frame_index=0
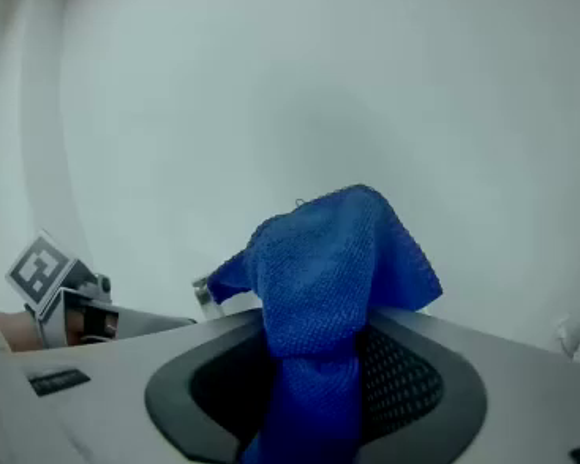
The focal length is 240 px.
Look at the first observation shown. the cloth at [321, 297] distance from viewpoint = 9 cm
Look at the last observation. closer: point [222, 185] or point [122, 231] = point [222, 185]
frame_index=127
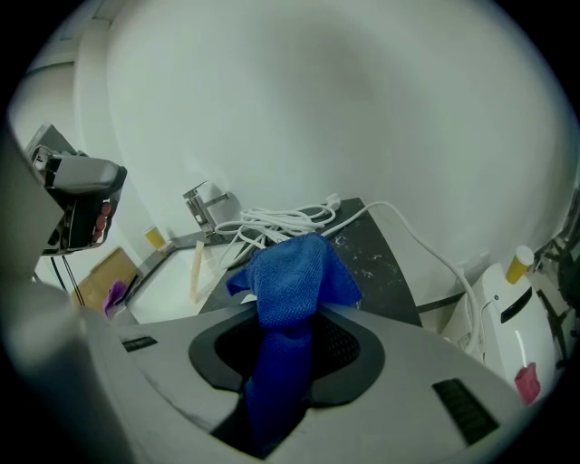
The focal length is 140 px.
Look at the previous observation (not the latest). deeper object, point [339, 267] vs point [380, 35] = point [380, 35]
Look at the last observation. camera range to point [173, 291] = 35 cm
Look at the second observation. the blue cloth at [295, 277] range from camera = 9 cm
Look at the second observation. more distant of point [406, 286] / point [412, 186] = point [412, 186]
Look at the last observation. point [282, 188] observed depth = 40 cm
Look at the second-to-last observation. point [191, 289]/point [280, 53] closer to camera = point [280, 53]
